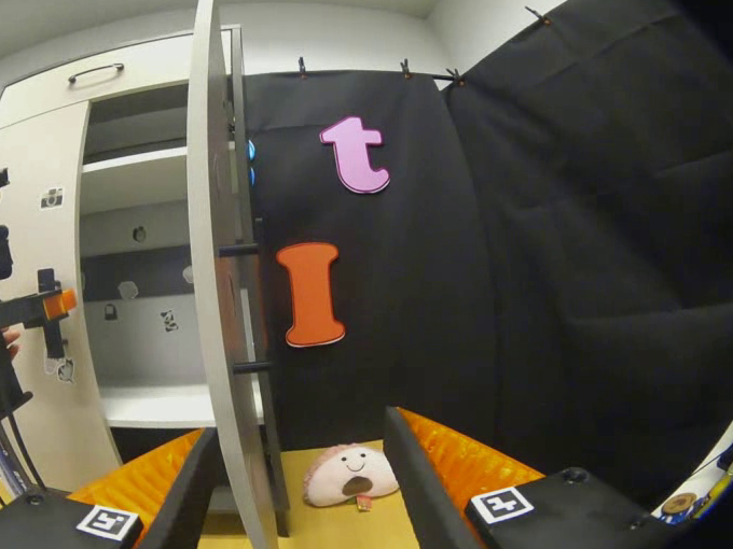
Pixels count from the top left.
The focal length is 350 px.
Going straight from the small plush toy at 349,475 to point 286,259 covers 73.0 centimeters.
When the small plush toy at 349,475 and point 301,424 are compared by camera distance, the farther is point 301,424.
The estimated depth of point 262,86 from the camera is 106.1 centimeters.
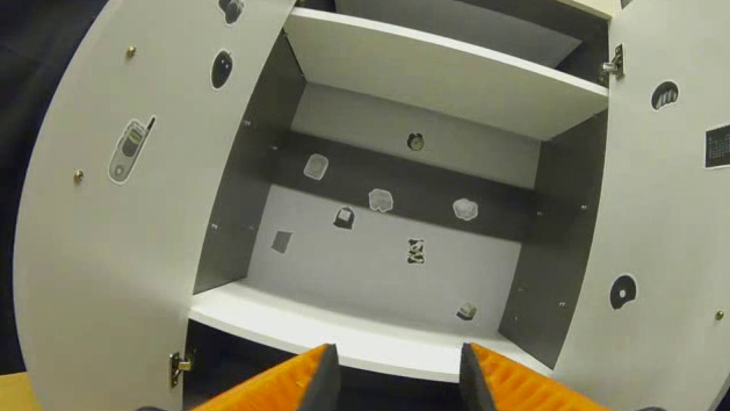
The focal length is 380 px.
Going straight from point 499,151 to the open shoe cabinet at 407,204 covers 21.6 centimeters.
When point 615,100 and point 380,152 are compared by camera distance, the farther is point 380,152.
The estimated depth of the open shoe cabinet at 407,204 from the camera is 70.4 centimeters.
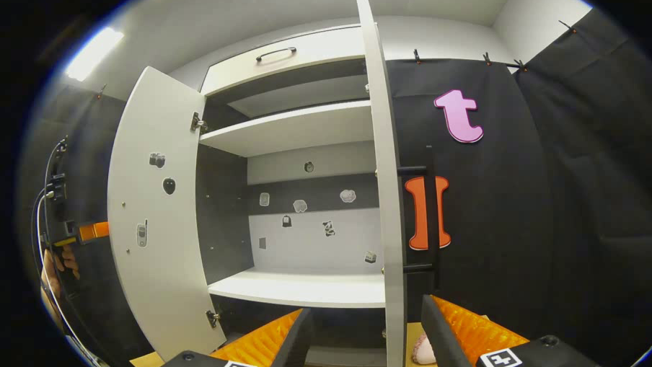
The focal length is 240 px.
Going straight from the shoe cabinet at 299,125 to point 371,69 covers 43.6 centimeters.
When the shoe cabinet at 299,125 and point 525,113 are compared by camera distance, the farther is point 525,113.
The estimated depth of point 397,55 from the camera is 111.0 centimeters.
